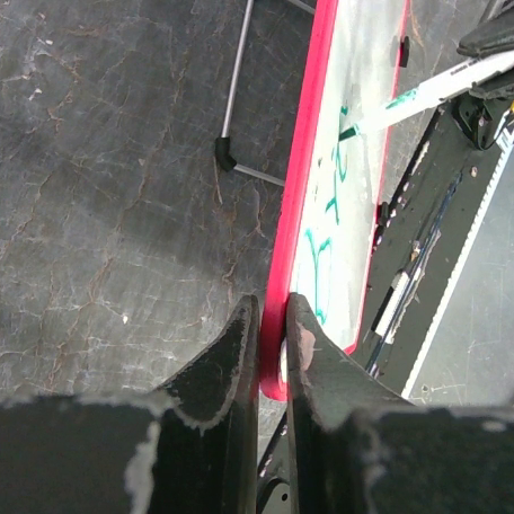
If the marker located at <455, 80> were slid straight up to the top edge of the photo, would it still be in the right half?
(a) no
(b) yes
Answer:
b
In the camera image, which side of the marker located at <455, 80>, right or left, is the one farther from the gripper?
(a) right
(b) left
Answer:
a
